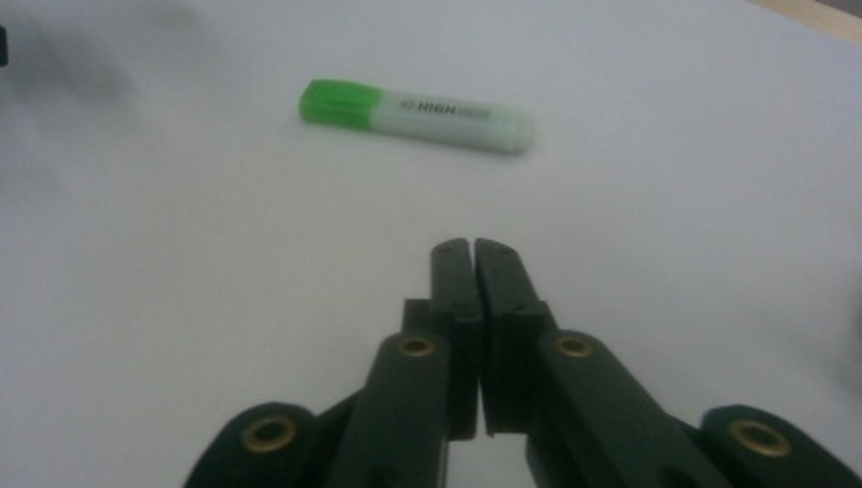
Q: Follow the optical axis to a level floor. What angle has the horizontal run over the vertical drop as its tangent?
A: around 35 deg
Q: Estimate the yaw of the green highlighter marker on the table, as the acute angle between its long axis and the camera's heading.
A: around 78 deg
